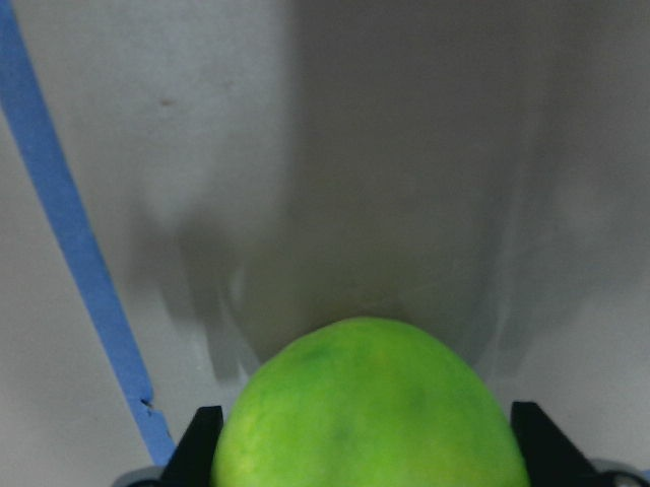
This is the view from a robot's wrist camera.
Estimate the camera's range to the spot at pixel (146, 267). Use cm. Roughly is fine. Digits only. 13
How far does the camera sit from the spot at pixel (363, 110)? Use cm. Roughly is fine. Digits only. 11
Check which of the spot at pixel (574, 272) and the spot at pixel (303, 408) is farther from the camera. spot at pixel (574, 272)
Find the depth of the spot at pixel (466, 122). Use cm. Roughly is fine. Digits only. 12
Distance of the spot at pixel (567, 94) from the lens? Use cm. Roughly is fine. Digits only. 11
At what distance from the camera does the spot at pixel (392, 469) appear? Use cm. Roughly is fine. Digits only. 10
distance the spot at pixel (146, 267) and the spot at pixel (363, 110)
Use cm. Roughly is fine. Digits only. 7
